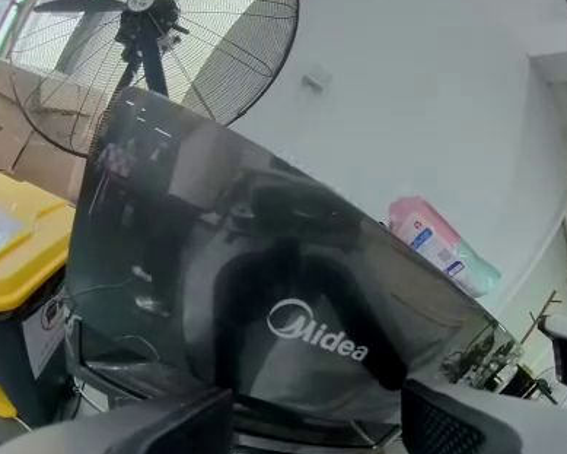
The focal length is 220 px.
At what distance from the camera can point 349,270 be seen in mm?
68

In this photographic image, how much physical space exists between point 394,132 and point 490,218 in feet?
2.70

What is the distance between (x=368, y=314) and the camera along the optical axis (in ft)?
0.23

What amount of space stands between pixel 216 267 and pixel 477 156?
4.464 ft

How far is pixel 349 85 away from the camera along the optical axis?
31.78 inches

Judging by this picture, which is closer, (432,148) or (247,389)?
(247,389)

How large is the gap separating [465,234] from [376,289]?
133.9 cm

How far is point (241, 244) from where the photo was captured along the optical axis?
6.4cm

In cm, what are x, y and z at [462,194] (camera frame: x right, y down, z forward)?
(90.9, -21.5, 93.9)

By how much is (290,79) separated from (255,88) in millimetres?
295

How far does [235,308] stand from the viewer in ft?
0.21

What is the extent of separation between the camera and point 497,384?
172 mm

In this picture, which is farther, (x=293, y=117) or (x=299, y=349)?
(x=293, y=117)

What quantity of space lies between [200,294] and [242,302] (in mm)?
13

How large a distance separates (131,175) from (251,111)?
0.87 meters

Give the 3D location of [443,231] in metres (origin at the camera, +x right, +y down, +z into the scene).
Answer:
(0.286, -0.005, 0.337)

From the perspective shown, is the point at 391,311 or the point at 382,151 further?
the point at 382,151

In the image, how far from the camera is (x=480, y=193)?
3.097ft

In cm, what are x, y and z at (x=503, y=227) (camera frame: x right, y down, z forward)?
(137.5, -8.5, 101.0)

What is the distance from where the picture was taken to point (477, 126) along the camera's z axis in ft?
2.80

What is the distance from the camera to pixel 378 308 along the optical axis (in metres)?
0.07
